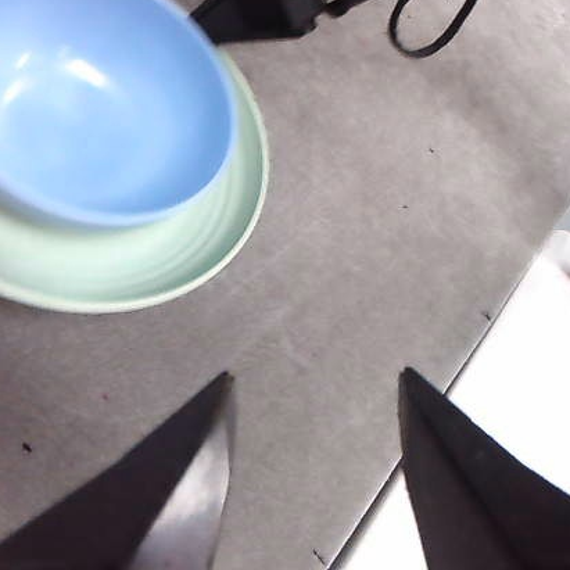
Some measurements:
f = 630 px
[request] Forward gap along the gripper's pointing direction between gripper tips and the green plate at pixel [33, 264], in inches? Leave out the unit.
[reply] 7.7
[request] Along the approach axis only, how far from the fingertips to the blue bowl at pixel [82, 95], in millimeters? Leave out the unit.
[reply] 268
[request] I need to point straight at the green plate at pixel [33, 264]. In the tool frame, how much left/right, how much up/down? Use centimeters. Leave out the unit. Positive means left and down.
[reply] 14.8, 5.5
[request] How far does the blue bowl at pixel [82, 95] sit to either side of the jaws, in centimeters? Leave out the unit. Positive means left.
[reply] 13.9
